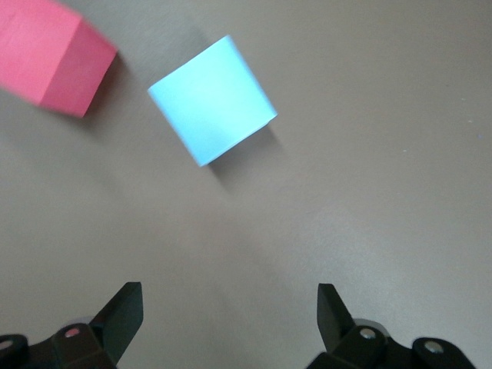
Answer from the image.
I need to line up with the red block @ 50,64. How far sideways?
For the red block @ 50,64: 0.114 m left.
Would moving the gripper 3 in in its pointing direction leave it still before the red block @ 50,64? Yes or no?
No.
